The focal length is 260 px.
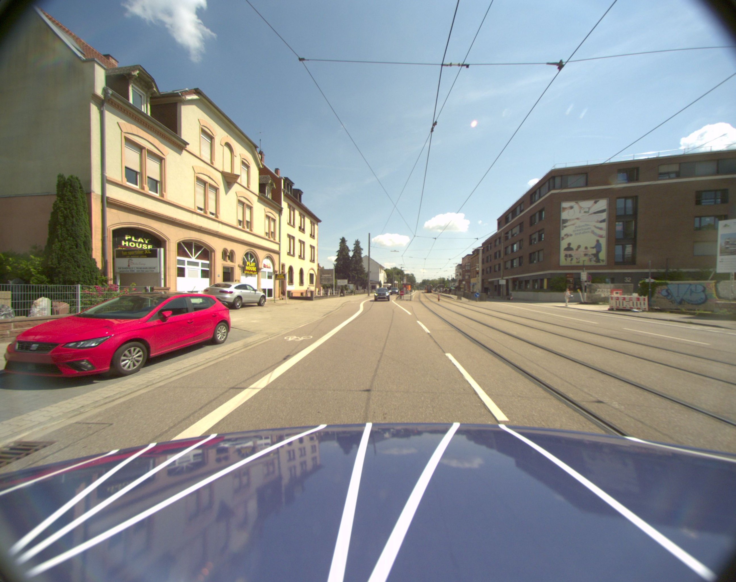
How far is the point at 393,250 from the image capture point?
49283mm

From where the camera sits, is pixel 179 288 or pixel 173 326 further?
pixel 179 288

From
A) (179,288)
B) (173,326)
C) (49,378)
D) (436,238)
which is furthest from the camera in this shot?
(436,238)

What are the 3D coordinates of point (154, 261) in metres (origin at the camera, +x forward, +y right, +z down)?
(10.47, -8.72, -1.30)

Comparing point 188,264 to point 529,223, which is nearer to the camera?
point 188,264

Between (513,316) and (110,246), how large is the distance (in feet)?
65.9

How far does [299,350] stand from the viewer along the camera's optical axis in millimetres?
7237

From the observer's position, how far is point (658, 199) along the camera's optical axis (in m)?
30.9

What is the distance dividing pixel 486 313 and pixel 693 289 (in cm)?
1375

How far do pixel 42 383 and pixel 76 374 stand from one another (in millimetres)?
512

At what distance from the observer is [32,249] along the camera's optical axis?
415 inches

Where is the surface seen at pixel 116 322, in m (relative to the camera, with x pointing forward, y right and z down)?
(5.13, -5.03, 0.57)

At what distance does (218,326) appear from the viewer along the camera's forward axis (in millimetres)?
7220

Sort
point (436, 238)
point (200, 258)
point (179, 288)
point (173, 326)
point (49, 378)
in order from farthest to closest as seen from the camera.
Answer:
point (436, 238) → point (200, 258) → point (179, 288) → point (173, 326) → point (49, 378)

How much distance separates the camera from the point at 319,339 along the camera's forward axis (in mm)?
8620

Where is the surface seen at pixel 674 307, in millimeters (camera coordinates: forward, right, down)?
(17389, 20544, 891)

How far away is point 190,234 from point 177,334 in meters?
12.1

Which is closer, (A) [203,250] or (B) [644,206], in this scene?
(A) [203,250]

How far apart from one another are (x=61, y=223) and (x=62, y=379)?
9.20 metres

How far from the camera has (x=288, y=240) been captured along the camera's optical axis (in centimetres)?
2842

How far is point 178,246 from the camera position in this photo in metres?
14.8

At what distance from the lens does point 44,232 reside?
34.9ft

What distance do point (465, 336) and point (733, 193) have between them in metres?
44.8
